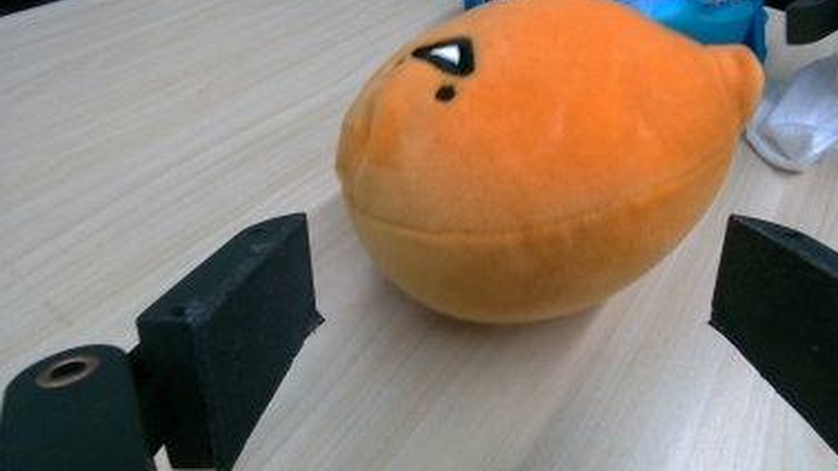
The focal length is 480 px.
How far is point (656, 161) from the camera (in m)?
0.133
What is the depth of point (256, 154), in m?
0.259
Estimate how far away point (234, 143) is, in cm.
26.4
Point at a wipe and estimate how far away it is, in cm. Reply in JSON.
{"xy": [803, 121], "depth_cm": 27.8}
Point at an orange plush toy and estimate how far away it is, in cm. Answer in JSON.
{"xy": [545, 125], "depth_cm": 12.7}
